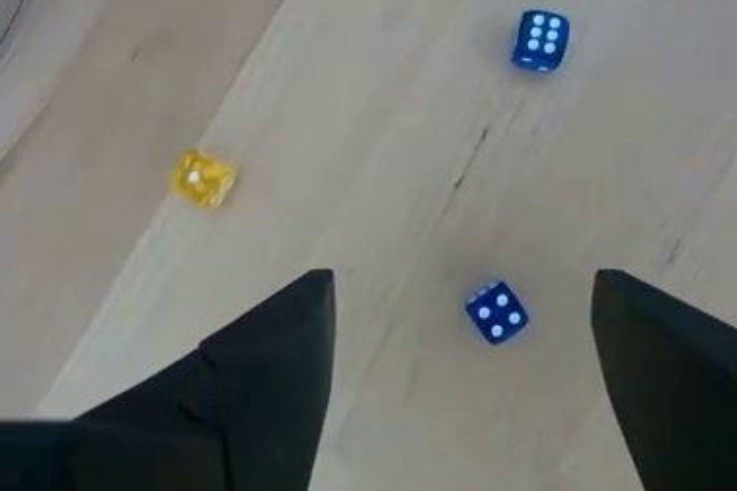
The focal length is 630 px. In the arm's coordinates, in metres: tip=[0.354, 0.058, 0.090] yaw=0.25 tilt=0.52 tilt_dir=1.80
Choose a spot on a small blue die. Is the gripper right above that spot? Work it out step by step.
Small blue die: pixel (496, 314)
Where the gripper would land: (430, 297)
Gap right in the image ≈ 0.017 m
Gap up in the image ≈ -0.004 m
Image right, in the arm's axes = (cos(yaw), sin(yaw)) = (cos(0.25), sin(0.25)) = (0.969, 0.247)
Image up, in the arm's axes = (-sin(yaw), cos(yaw)) = (-0.247, 0.969)
Move = gap right * image right + gap up * image up = 0.017 * (0.969, 0.247) + (-0.004) * (-0.247, 0.969) = (0.017, 0.000) m
Goal = tip + move = (0.354, 0.058) + (0.017, 0.000) = (0.371, 0.058) m
Distance to move = sqrt(0.017^2 + 0.000^2) = 0.017 m
Lined up (within 0.02 m)? 0.017 < 0.02, so yes
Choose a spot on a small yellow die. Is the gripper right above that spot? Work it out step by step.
Small yellow die: pixel (203, 180)
Where the gripper would land: (430, 297)
Gap right in the image ≈ -0.067 m
Gap up in the image ≈ 0.035 m
Image right, in the arm's axes = (cos(yaw), sin(yaw)) = (cos(0.25), sin(0.25)) = (0.969, 0.247)
Image up, in the arm's axes = (-sin(yaw), cos(yaw)) = (-0.247, 0.969)
Move = gap right * image right + gap up * image up = -0.067 * (0.969, 0.247) + 0.035 * (-0.247, 0.969) = (-0.074, 0.017) m
Goal = tip + move = (0.354, 0.058) + (-0.074, 0.017) = (0.280, 0.075) m
Distance to move = sqrt((-0.074)^2 + 0.017^2) = 0.076 m
Lined up (within 0.02 m)? 0.076 >= 0.02, so no
